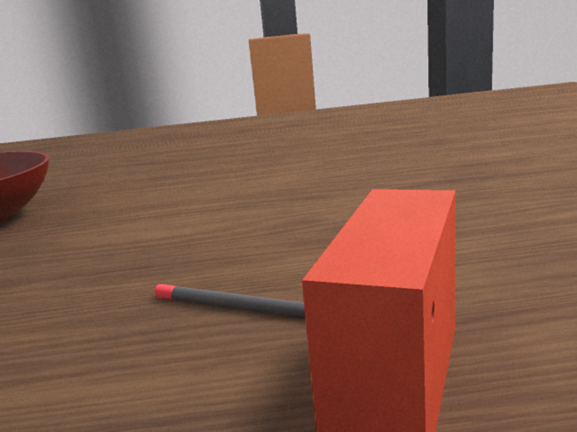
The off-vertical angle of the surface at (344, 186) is 90°.
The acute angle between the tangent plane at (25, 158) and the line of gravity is 19°.
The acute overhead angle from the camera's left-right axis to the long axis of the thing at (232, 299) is 25°.
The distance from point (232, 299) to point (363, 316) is 0.143 m.
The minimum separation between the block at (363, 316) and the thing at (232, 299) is 0.004 m.
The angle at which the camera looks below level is 19°.
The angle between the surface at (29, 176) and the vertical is 19°.
